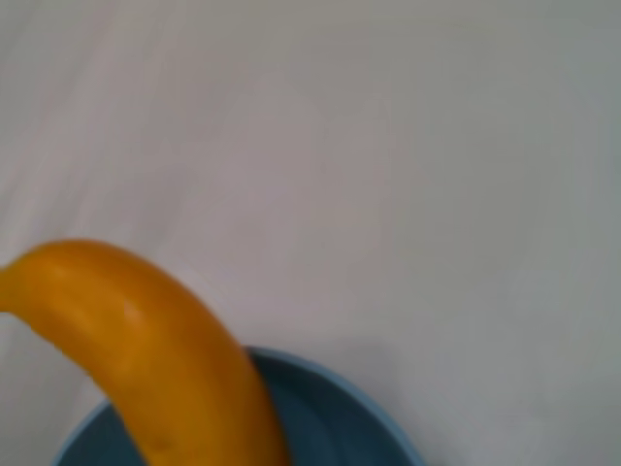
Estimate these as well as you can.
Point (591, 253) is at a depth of 24.6 cm.
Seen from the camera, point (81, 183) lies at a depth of 32.4 cm.
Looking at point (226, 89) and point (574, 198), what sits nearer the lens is point (574, 198).
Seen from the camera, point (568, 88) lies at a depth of 27.4 cm.
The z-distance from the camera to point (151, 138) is 32.1 cm.
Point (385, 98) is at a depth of 29.5 cm.
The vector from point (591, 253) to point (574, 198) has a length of 2.6 cm.
